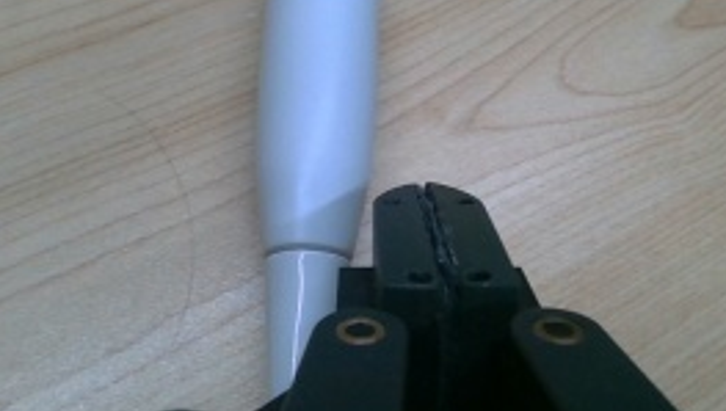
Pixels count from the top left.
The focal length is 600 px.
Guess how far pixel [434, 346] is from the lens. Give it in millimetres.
79

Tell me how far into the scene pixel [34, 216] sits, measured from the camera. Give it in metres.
0.119

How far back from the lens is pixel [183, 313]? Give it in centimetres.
11.6

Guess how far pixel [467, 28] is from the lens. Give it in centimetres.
15.2

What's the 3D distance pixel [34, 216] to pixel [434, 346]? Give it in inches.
3.4

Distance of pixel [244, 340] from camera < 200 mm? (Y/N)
Y.

